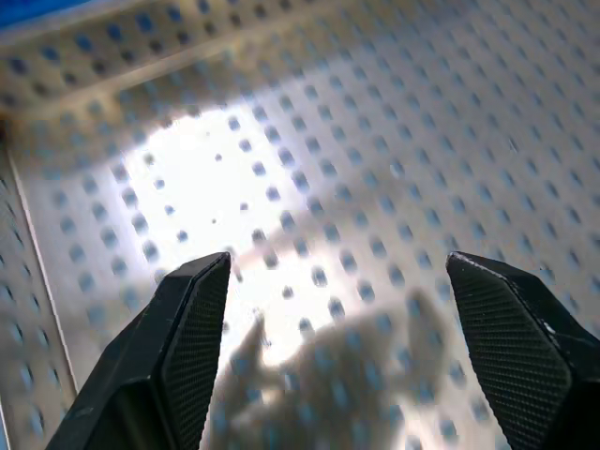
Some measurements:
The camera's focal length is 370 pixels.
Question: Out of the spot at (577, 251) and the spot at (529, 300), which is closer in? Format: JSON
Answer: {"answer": "spot at (529, 300)"}

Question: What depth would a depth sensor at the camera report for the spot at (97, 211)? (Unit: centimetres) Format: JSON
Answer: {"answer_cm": 16.3}

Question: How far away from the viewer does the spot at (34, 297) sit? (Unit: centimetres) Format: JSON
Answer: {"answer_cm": 14.4}

